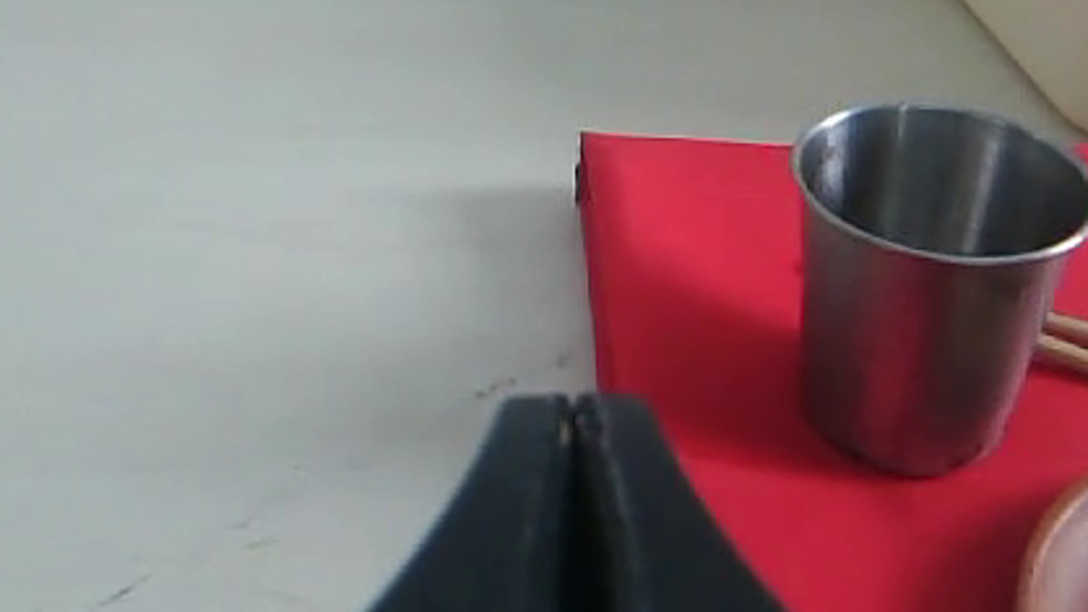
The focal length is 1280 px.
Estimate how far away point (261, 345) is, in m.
0.390
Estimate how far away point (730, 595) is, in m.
0.083
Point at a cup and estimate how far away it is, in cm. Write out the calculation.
Pixel: (948, 217)
Edges: (831, 441), (978, 113)
Apparent span = √((978 − 831)² + (441 − 113)²) = 359 px
Actual span ≈ 9.7 cm
Depth = focal length × actual span ÷ apparent span = 1280 × 9.7 ÷ 359 = 34.6 cm
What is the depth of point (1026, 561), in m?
0.298
